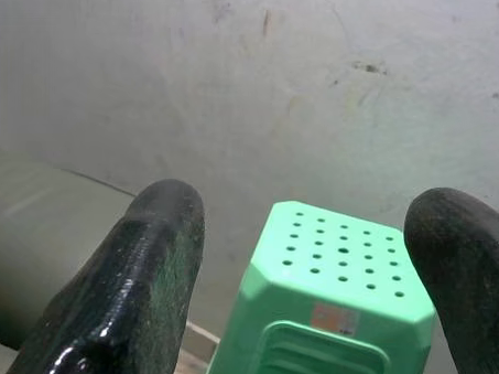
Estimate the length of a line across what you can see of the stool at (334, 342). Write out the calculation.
Real size ~ 26.8 cm
Opposite edges: (231, 313), (424, 368)
Size in pixels = sqrt((424 - 231)**2 + (368 - 313)**2) = 201 px
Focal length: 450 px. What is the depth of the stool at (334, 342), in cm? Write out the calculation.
Distance from the camera = focal length * real size / size in pixels = 450 * 26.8 / 201 = 60.0 cm
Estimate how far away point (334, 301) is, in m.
0.588
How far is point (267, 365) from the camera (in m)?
0.629
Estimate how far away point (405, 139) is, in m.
0.843
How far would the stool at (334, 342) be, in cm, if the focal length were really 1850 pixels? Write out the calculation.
Distance from the camera = focal length * real size / size in pixels = 1850 * 26.8 / 201 = 246.7 cm
